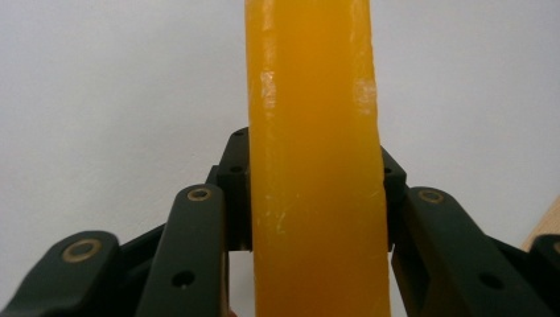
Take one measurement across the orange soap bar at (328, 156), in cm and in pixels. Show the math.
Actual size ~ 3.5 cm
Edges: (251, 160), (380, 155)
Apparent size = sqrt((380 - 251)**2 + (160 - 155)**2) = 129 px
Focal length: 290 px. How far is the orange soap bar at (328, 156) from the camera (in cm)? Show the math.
Distance = focal length * actual size / apparent size = 290 * 3.5 / 129 = 7.9 cm
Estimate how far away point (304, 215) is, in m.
0.073
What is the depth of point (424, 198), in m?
0.076
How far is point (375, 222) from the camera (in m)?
0.074
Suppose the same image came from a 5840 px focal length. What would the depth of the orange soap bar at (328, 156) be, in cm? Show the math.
Distance = focal length * actual size / apparent size = 5840 * 3.5 / 129 = 158.4 cm
